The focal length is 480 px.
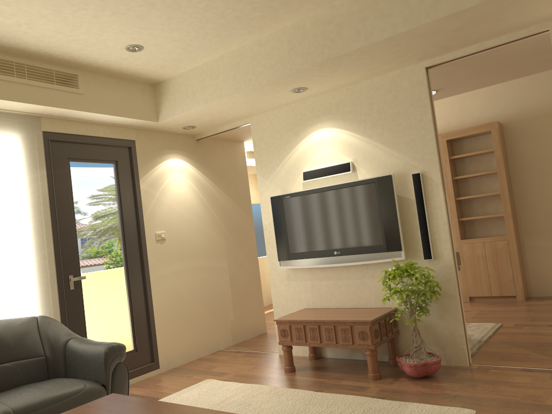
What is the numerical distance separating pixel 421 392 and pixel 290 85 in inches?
109

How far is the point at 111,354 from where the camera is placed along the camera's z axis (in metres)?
3.40

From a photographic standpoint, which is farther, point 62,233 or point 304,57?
point 62,233

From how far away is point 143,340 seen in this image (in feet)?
16.0

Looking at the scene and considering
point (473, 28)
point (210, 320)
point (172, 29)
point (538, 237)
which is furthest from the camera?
point (538, 237)

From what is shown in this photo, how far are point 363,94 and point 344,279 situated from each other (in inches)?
69.6

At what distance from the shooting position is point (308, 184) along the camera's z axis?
4.85 m

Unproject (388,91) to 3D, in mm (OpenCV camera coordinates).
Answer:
(1019, -1038, 4312)

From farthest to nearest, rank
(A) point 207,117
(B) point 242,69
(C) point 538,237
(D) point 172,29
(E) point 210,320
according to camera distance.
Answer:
(C) point 538,237, (E) point 210,320, (A) point 207,117, (B) point 242,69, (D) point 172,29

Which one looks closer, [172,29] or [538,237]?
[172,29]

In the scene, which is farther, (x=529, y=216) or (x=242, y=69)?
(x=529, y=216)

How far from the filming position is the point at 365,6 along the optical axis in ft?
11.7

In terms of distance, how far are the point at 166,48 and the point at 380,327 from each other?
302 cm

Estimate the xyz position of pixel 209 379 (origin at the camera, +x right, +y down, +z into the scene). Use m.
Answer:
(-0.63, 1.63, 4.52)

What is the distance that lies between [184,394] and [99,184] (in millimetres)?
2174

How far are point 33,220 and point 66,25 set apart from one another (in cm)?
167

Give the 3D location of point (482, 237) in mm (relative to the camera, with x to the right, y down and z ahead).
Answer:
(2890, 434, 6699)

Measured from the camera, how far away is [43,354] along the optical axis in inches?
142

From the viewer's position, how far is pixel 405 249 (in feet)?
14.0

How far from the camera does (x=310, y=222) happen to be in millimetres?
4715

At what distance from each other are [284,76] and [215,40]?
2.23ft

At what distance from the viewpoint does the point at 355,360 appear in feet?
14.9

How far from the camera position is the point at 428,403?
3.29 meters
